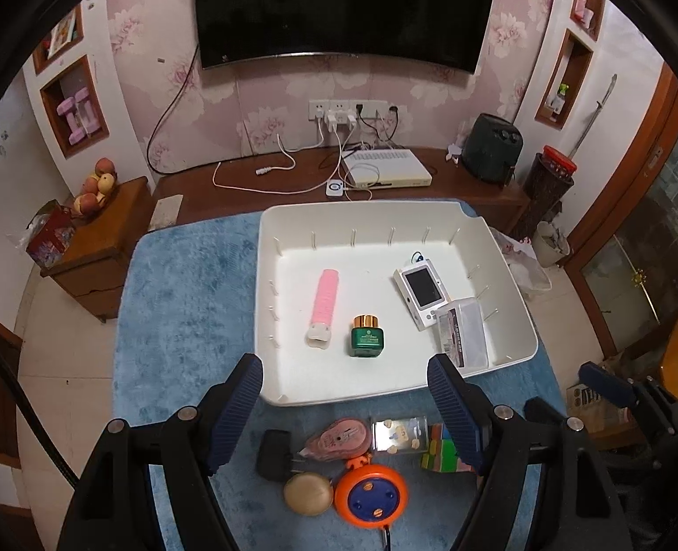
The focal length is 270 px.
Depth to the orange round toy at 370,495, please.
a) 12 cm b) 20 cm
b) 20 cm
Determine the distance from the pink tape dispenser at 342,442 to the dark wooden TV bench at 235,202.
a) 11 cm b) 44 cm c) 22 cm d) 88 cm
d) 88 cm
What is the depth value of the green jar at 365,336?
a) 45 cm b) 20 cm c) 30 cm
c) 30 cm
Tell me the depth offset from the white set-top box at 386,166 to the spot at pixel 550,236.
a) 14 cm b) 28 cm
b) 28 cm
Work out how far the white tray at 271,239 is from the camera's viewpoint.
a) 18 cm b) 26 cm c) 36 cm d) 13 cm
c) 36 cm
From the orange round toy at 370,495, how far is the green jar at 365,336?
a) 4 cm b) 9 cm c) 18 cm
c) 18 cm
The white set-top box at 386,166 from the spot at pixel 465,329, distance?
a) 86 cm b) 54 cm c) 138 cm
a) 86 cm
